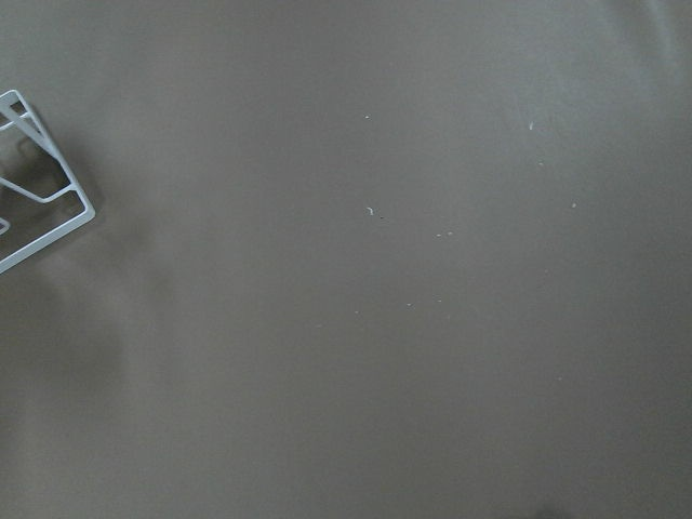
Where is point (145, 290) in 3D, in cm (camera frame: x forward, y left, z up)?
(40.1, 16.0, -2.2)

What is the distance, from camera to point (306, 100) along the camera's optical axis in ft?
1.46

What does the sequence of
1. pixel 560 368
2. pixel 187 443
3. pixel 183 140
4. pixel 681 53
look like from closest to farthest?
1. pixel 187 443
2. pixel 560 368
3. pixel 183 140
4. pixel 681 53

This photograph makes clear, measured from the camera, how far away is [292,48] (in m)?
0.46

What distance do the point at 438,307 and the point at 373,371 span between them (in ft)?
0.24

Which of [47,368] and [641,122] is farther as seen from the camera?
[641,122]

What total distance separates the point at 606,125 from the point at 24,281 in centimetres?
51.2

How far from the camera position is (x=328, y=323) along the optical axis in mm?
401

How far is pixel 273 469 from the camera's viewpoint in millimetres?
375

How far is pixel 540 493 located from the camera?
0.38 metres

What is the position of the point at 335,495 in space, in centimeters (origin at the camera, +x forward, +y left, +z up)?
(37.2, 0.8, -17.3)

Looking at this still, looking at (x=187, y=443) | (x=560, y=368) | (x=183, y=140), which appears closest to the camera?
(x=187, y=443)

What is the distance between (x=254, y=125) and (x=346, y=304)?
0.575 ft

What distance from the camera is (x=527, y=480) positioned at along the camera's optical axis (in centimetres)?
38.0

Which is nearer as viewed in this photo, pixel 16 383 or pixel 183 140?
pixel 16 383

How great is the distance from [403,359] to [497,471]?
0.357 ft

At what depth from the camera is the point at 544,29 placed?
1.554ft

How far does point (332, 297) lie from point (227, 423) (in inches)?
4.90

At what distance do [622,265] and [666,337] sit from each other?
6.7cm

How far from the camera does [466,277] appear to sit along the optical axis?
41.5 cm

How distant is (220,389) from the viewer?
15.21 inches

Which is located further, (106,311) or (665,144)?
(665,144)

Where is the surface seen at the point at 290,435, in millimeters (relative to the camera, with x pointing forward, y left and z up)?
(381, 43, -131)
